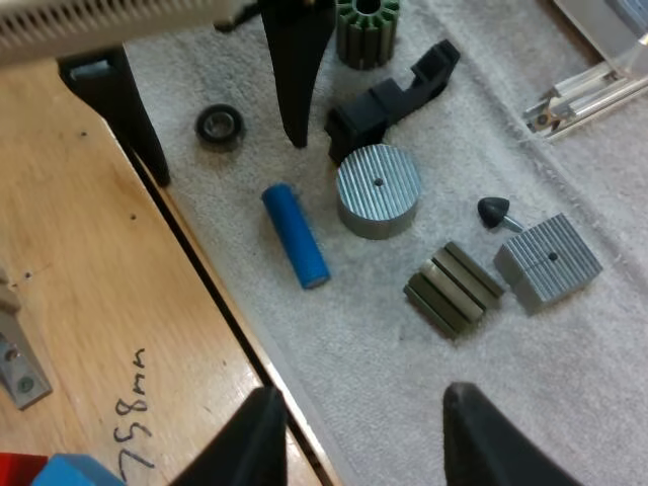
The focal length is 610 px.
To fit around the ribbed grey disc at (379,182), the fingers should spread 47 mm.
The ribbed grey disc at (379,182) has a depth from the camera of 358 mm.
